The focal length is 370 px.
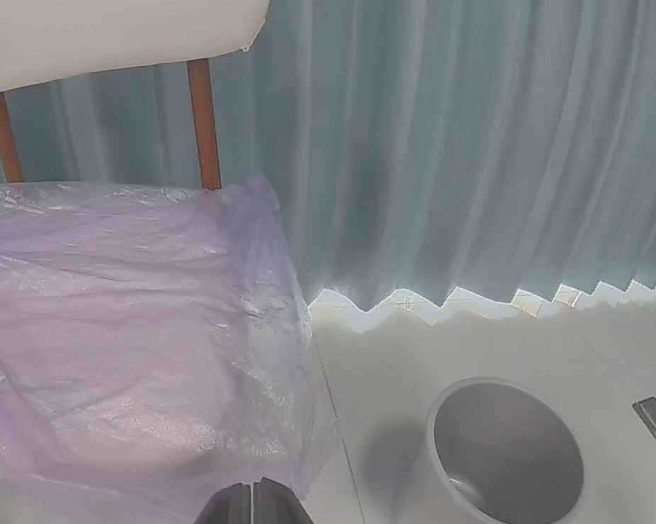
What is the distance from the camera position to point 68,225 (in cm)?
31.4

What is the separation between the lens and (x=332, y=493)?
564 mm

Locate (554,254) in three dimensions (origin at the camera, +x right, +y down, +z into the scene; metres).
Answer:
(0.675, -0.032, 1.045)

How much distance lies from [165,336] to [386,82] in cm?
65.9

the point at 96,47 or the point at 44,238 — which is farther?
the point at 96,47

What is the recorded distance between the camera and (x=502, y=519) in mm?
520

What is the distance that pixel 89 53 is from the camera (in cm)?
34.2

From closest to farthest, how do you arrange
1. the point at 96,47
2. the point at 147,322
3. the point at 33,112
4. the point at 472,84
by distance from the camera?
1. the point at 147,322
2. the point at 96,47
3. the point at 33,112
4. the point at 472,84

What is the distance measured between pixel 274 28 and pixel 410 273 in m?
0.69

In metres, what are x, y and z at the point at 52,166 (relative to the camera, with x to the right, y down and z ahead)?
(-0.516, -0.200, 0.575)

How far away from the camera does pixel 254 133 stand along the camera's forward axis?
0.73 meters

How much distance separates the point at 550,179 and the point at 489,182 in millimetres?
154

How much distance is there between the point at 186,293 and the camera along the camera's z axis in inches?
10.27

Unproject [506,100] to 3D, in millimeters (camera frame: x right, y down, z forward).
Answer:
(385, -340, 740)

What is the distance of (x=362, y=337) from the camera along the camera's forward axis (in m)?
0.92

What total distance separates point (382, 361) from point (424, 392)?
12.2cm

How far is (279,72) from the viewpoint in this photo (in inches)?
25.04

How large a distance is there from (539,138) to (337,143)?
502mm

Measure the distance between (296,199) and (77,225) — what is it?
0.47 m

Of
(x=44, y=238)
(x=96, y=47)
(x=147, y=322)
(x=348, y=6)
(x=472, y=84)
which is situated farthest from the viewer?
(x=472, y=84)

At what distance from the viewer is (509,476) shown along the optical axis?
53.5 centimetres

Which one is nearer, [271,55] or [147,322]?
[147,322]

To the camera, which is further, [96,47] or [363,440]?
[363,440]
